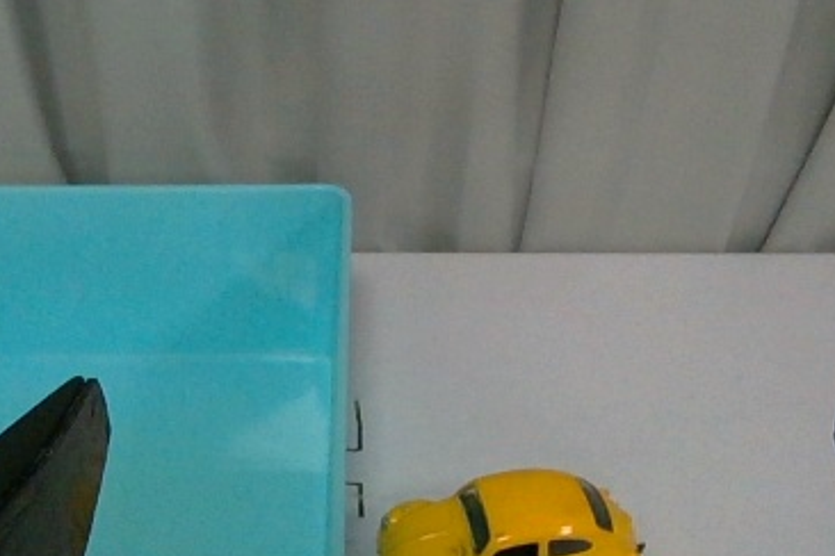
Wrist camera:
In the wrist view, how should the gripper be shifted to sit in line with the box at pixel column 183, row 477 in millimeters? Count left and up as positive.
(+96, -250)

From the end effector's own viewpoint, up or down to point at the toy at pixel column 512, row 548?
down

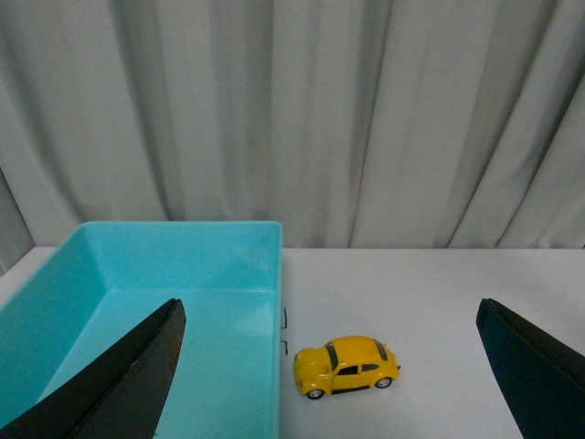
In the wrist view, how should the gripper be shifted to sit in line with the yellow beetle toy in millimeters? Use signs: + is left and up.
(-42, -218)

